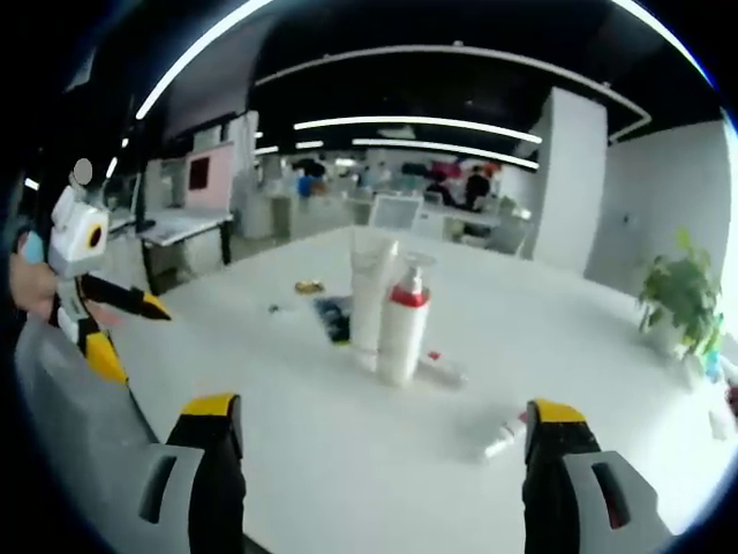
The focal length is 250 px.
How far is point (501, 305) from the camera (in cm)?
54.7
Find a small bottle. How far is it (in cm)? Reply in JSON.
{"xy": [406, 306], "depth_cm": 25.3}
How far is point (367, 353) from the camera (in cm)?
31.2
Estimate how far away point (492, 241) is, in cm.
207.0
